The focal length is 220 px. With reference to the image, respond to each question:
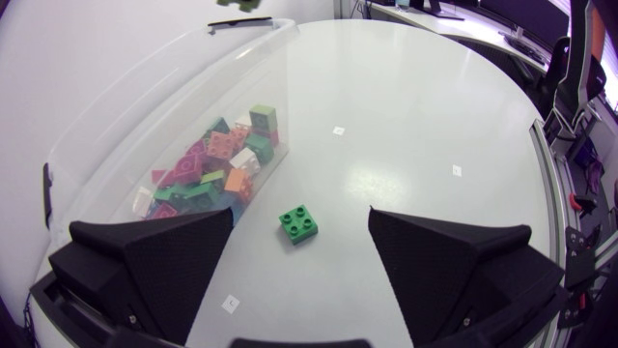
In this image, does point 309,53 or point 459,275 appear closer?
point 459,275

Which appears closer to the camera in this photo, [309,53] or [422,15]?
[309,53]

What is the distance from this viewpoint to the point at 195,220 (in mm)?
72

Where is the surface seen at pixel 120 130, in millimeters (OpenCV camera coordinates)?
(-222, -33, 202)

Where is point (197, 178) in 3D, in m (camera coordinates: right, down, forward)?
(-0.080, 0.016, 0.158)

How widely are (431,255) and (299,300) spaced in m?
0.179

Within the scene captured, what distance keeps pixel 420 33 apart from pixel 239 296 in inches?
36.79

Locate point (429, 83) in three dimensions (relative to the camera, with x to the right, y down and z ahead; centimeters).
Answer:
(29.1, -16.7, 41.2)

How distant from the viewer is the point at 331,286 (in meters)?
0.194

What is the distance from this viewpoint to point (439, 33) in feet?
2.178

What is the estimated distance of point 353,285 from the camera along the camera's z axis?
19.2 centimetres

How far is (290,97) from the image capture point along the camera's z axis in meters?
0.409

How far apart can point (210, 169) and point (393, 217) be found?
14.3cm

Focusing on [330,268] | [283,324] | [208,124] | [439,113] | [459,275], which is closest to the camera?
[459,275]

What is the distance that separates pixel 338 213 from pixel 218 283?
161mm

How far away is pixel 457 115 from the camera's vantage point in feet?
1.106

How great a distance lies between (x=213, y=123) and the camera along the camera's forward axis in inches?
5.97

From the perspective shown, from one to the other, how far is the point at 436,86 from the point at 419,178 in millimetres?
274

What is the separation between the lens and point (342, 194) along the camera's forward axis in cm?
26.4

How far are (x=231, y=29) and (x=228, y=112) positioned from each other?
5.77 inches

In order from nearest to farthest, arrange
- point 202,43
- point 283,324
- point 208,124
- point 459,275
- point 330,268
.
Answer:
1. point 459,275
2. point 208,124
3. point 283,324
4. point 330,268
5. point 202,43

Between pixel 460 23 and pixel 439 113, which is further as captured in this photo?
pixel 460 23

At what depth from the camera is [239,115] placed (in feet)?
0.584
